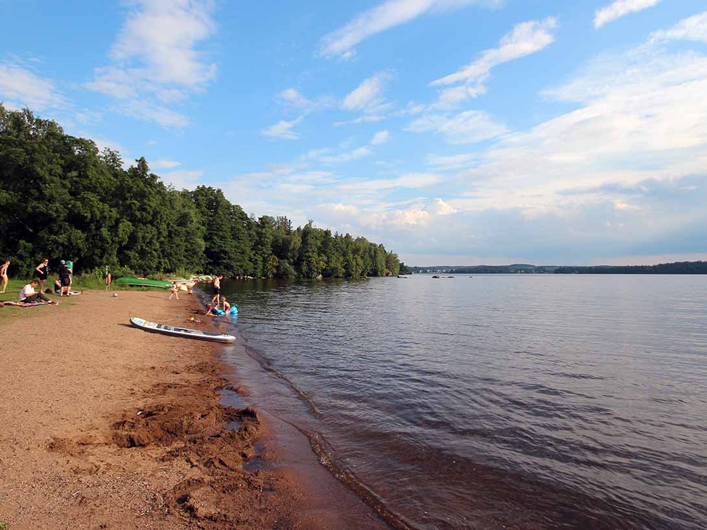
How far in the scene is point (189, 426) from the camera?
29.8 feet

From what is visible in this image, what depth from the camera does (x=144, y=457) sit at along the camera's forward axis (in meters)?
7.43

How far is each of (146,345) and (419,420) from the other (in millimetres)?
12597

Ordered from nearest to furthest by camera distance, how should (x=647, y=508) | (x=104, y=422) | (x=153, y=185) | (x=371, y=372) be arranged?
(x=647, y=508) → (x=104, y=422) → (x=371, y=372) → (x=153, y=185)

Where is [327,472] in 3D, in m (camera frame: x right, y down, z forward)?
(-0.53, 4.27, 8.08)

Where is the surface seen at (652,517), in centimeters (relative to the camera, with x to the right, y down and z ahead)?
(543, 458, 709)

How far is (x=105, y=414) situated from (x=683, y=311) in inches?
2023

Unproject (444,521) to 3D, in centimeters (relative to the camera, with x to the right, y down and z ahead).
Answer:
(155, 437, 668)

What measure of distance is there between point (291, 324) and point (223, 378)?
14769 mm

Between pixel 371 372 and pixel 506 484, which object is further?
pixel 371 372

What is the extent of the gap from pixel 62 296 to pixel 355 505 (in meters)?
30.6

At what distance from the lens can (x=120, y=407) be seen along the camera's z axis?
9.68 meters

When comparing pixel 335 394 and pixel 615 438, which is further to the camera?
pixel 335 394

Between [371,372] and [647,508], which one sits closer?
[647,508]

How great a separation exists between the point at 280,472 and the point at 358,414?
398 cm

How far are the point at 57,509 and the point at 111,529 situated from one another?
2.94ft

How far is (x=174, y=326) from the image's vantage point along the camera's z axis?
22200 millimetres

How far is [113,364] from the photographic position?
43.3 feet

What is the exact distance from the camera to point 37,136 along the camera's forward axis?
2110 inches

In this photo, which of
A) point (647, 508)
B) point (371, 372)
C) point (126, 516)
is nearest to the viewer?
point (126, 516)

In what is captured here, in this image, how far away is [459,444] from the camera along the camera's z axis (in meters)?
9.68

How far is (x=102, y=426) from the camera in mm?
8467

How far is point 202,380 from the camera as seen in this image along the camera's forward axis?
44.2ft
